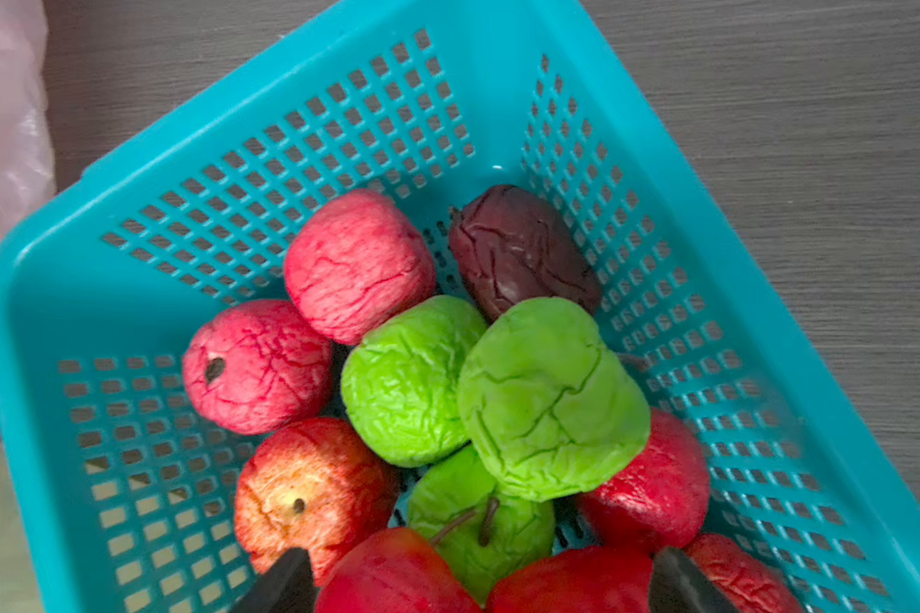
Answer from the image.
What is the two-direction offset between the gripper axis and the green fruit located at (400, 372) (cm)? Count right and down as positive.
-4.1, 2.3

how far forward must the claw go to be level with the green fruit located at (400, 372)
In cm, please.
9.7

